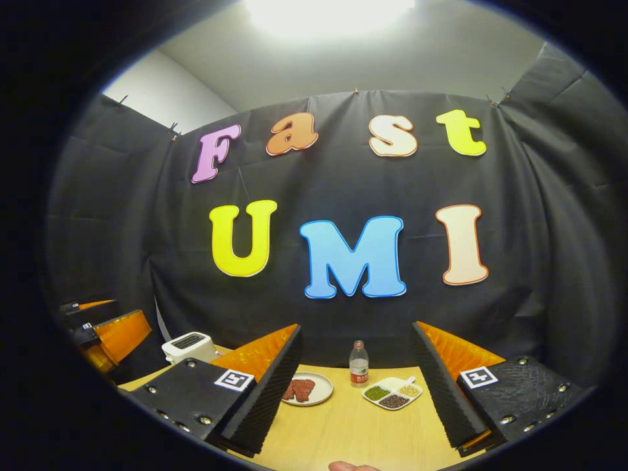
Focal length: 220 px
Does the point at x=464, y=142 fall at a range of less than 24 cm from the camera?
no
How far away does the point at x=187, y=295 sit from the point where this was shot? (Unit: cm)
approximately 82.7 cm
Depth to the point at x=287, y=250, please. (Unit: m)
approximately 0.771 m
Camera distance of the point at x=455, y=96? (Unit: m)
approximately 0.606 m
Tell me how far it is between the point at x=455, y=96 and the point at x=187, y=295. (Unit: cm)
approximately 165.3 cm
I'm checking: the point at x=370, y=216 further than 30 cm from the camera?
yes
